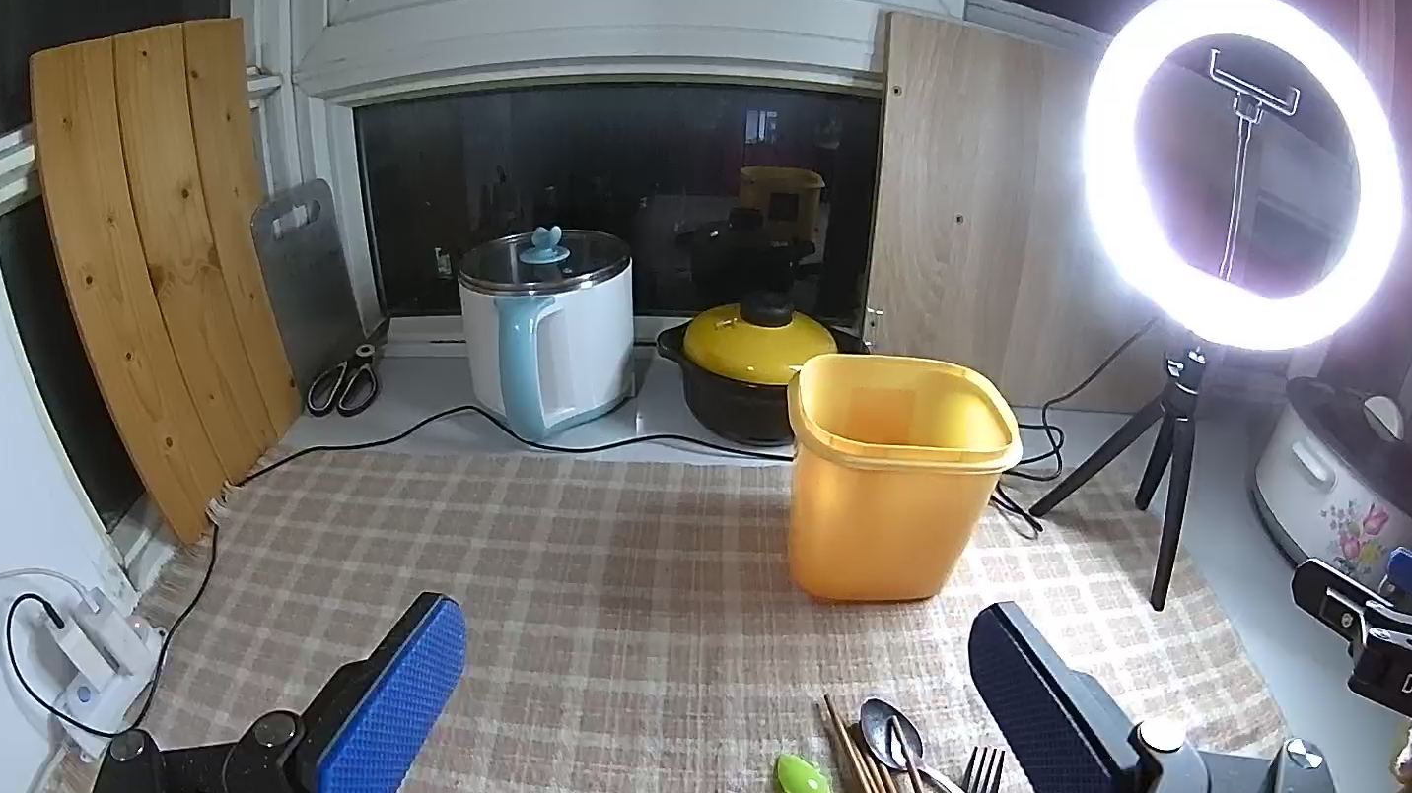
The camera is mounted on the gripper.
Check whether the width of the white kettle near column 548, row 298 is under 0.23 metres.
=> yes
Which object has the greater depth, the white kettle near column 548, row 298 or the fork near column 981, row 779? Use a full sentence.
=> When the white kettle near column 548, row 298 and the fork near column 981, row 779 are compared by camera distance, the farther is the white kettle.
what depth is the metal spoon near column 877, row 712 at
Use a full sentence.
=> From the viewpoint of this photo, the metal spoon near column 877, row 712 is 0.323 metres away.
